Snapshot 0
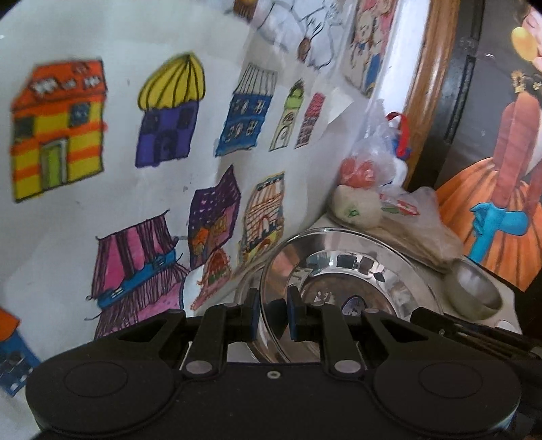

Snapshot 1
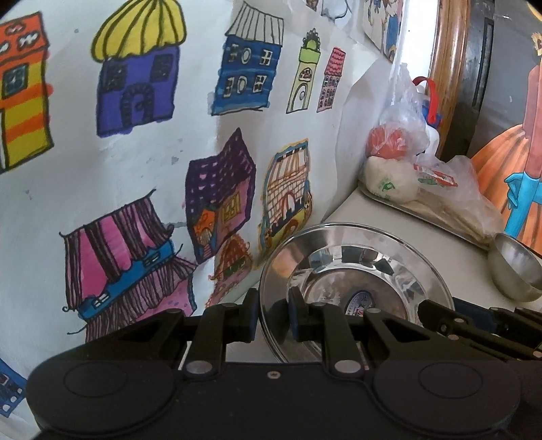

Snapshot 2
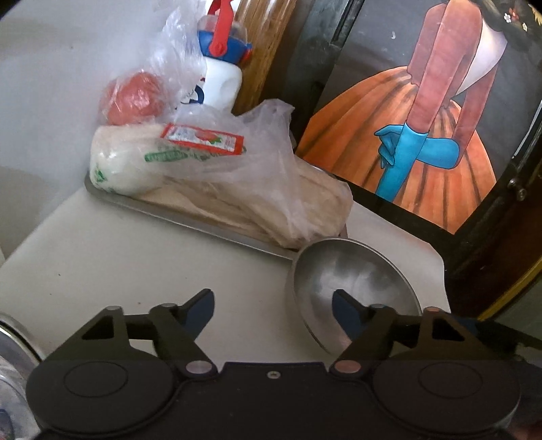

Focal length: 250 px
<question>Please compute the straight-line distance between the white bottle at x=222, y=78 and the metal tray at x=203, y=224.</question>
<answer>177 mm</answer>
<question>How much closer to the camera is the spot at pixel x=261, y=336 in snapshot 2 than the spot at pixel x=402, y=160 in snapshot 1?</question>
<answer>184 mm</answer>
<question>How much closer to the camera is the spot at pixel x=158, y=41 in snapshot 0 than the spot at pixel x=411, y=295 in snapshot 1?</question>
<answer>116 mm</answer>
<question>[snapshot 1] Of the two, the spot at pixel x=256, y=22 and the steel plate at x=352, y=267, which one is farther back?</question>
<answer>the steel plate at x=352, y=267</answer>
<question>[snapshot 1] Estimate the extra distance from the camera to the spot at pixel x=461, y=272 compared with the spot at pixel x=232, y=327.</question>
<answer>177 mm</answer>
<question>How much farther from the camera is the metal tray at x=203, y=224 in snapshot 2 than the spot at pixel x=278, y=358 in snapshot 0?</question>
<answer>96 mm</answer>
